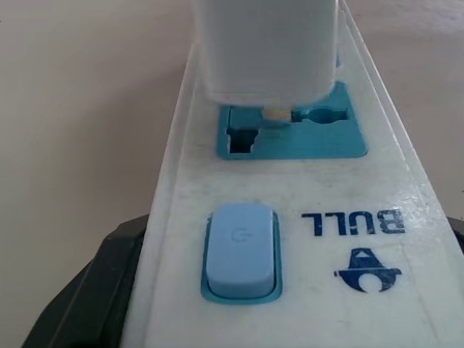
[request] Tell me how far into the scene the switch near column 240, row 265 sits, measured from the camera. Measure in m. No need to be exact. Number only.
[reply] 0.07
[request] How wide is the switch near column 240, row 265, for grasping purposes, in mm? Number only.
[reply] 11
